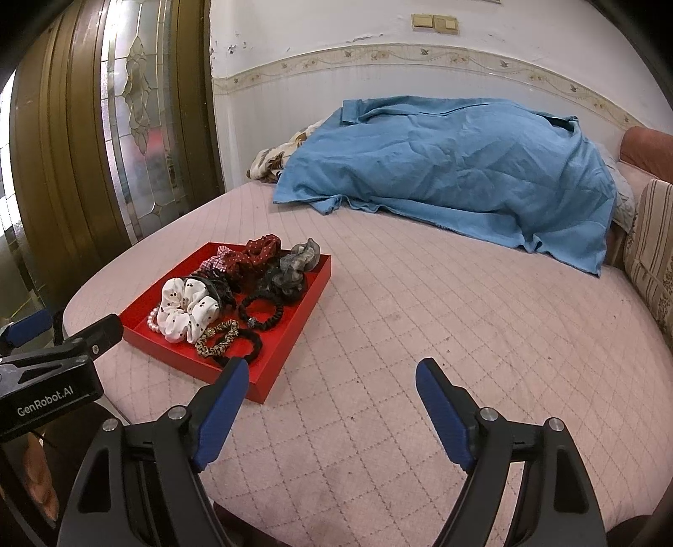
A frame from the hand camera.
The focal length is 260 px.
the surface at (x=439, y=472) range from camera: 16.0 centimetres.
distance from the bed at pixel (x=420, y=320) to the blue sheet at pixel (x=454, y=168): 43.4 centimetres.
measured depth of the surface at (x=154, y=272): 43.0 centimetres.
shallower of the blue sheet at pixel (x=454, y=168) and the surface at (x=517, y=330): The surface at (x=517, y=330).
the surface at (x=135, y=274) depth from viewpoint: 42.9 centimetres.
